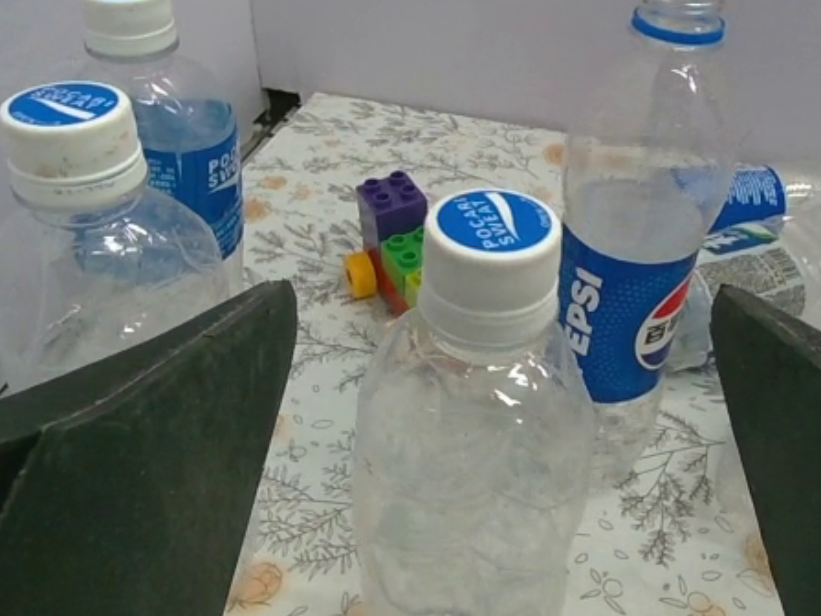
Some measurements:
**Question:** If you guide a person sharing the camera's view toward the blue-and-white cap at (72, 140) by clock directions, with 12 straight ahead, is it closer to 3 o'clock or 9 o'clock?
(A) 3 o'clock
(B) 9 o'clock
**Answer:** (B)

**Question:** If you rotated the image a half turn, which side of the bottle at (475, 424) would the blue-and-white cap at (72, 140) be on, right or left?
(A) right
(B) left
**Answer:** (A)

